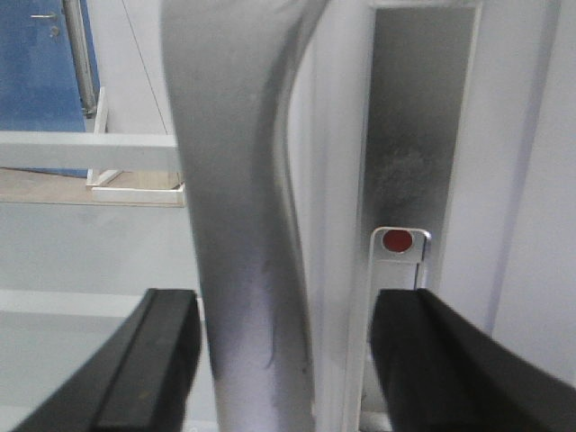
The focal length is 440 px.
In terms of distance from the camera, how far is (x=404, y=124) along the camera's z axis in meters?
0.17

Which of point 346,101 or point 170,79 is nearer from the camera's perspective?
point 170,79

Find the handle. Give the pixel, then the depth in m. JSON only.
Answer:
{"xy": [244, 226], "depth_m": 0.081}

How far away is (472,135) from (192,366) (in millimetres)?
134

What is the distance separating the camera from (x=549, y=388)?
6.6 cm

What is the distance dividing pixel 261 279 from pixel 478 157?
0.13m

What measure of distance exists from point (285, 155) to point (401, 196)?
0.11 m

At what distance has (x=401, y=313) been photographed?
0.09m

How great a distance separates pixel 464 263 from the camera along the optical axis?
0.19 meters

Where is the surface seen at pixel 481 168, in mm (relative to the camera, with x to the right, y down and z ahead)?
(77, -12, 178)

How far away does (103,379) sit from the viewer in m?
0.07

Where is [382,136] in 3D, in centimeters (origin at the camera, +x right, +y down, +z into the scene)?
(3.7, -2.4, 17.1)

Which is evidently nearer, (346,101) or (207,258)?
(207,258)

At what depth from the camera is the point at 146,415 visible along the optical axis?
0.214 feet

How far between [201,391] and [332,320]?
11.6 cm

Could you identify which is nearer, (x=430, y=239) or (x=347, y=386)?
(x=430, y=239)

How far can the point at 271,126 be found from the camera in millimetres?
74

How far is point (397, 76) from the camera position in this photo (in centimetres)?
16.2
